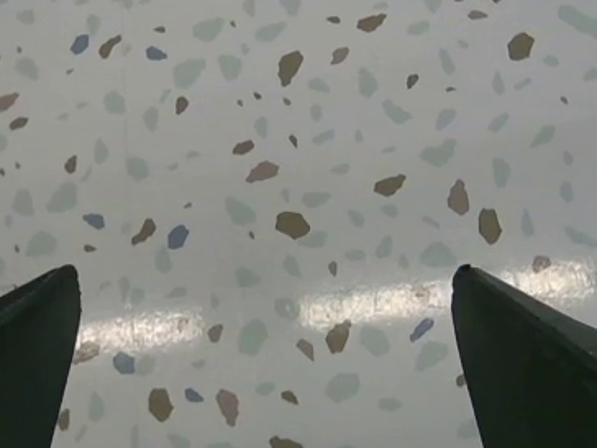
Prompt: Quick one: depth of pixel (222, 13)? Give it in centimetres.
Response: 42.2 cm, roughly.

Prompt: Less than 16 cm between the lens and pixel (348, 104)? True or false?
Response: false

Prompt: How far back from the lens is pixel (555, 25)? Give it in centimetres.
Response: Estimated at 38.9 cm.

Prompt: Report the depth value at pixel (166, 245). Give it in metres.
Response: 0.393 m or so.

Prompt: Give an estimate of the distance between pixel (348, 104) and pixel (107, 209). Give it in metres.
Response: I get 0.164 m.

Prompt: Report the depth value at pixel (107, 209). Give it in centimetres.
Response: It's 40.3 cm away.

